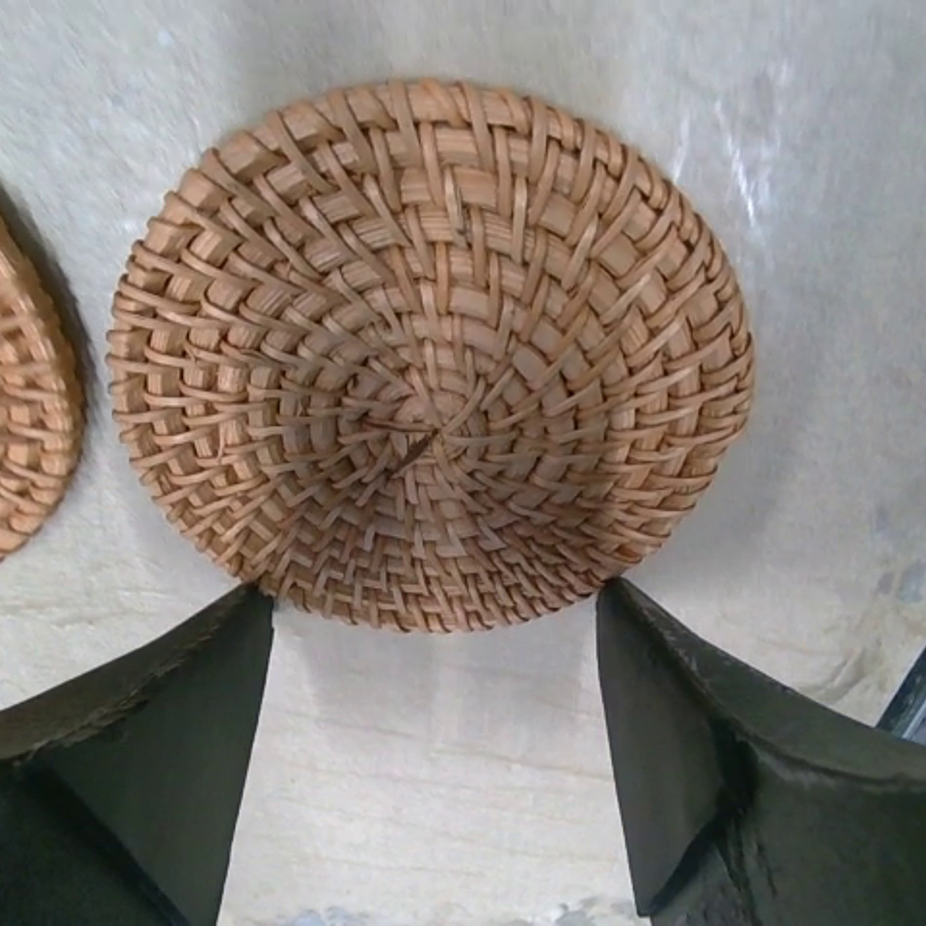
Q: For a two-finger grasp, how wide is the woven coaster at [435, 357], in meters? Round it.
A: Approximately 0.09 m.
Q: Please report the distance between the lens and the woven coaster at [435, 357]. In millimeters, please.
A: Approximately 111 mm.
